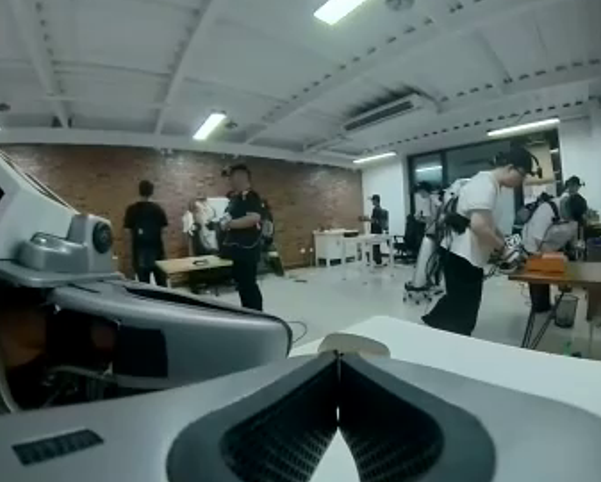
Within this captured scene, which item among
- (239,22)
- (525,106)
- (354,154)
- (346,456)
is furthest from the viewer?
(354,154)

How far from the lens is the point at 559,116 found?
284.9cm

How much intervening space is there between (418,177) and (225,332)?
202.51 inches

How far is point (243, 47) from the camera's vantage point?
7.733 feet

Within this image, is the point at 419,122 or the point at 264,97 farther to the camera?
the point at 419,122

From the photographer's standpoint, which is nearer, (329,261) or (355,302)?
(355,302)

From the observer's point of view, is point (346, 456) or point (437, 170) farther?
point (437, 170)

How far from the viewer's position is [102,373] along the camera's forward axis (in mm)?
89

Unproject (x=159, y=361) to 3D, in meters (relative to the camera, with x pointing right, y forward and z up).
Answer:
(-0.055, 0.097, -0.046)

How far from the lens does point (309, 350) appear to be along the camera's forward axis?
25.11 inches

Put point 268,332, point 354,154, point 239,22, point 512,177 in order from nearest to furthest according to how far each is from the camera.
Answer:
point 268,332 → point 512,177 → point 239,22 → point 354,154

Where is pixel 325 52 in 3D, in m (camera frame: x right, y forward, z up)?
(0.221, 2.485, 1.984)

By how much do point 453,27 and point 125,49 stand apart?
3.12 metres

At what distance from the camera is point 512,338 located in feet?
5.96

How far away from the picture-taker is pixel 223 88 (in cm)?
317.9

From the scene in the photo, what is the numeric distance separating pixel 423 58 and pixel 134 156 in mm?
4450

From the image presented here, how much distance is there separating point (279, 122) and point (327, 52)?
1617mm

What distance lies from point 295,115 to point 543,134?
4.03m

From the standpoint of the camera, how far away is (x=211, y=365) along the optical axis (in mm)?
105

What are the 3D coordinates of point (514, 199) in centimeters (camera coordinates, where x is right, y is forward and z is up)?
(368.7, 381.7, 69.3)

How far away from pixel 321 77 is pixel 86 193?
3839mm

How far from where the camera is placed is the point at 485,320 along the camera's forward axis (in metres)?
2.24

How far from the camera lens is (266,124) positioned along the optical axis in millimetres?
4213
